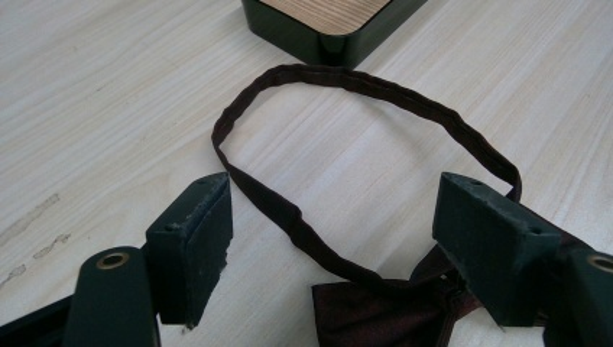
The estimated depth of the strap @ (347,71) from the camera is 20 cm.
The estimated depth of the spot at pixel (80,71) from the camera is 22 cm.
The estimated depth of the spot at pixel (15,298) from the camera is 15 cm.
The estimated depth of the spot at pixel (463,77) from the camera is 20 cm.
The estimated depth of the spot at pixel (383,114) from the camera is 19 cm.
